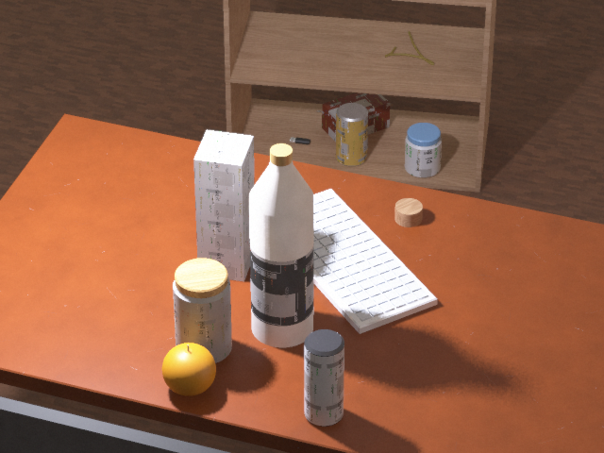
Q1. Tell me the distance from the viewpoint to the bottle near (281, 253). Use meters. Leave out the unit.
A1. 2.98

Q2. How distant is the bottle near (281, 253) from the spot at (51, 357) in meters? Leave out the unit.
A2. 0.36

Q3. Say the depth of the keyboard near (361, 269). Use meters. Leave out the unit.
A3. 3.19

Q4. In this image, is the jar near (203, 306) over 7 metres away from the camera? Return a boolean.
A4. False

